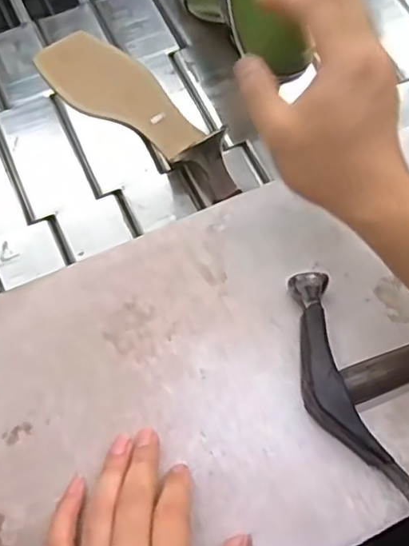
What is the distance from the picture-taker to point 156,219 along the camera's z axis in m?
0.525

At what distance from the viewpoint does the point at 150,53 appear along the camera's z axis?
59.9cm

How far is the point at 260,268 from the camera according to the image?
0.456 metres

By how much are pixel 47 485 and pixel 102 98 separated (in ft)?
1.164

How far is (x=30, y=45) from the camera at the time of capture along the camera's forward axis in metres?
0.587

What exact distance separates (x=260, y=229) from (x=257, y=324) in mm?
77

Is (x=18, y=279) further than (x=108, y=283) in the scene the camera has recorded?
Yes

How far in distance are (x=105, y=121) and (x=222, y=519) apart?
1.185ft

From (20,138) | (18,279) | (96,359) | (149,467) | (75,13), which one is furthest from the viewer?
(75,13)

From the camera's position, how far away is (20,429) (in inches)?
15.41

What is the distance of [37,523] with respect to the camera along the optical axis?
1.224 ft

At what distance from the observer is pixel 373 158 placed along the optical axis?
0.359 metres

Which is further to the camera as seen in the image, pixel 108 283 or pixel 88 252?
pixel 88 252

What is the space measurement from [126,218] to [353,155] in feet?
0.746

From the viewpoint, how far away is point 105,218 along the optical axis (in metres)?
0.521

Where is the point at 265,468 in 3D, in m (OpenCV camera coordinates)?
(0.040, 0.130, 0.406)

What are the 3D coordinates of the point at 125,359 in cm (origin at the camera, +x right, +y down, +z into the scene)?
(-5.7, 6.1, 42.0)

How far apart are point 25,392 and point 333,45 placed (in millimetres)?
294

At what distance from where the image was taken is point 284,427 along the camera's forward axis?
1.370 feet

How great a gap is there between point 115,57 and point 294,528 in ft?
1.442

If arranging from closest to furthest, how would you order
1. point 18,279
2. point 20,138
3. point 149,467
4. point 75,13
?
point 149,467
point 18,279
point 20,138
point 75,13

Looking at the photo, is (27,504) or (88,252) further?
(88,252)

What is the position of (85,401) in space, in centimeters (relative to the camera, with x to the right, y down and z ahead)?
(-8.3, 8.8, 40.6)
